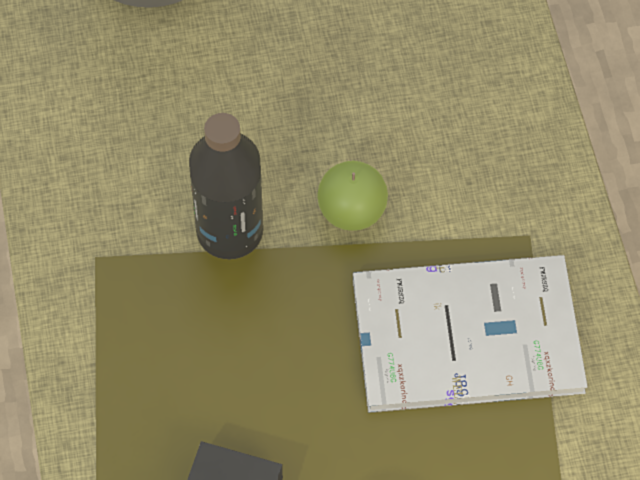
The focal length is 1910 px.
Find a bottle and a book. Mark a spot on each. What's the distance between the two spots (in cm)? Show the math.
Bottle: at (226, 189), depth ~ 161.8 cm
Book: at (468, 333), depth ~ 167.8 cm
Difference across the image ~ 24.5 cm
Depth difference = 167.8 - 161.8 = 6.0 cm
Distance = sqrt(difference across the image**2 + depth difference**2) = sqrt(24.5**2 + 6.0**2) = 25.2 cm
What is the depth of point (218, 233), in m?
1.686
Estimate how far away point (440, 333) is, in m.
1.678
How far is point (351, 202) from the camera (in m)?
1.698
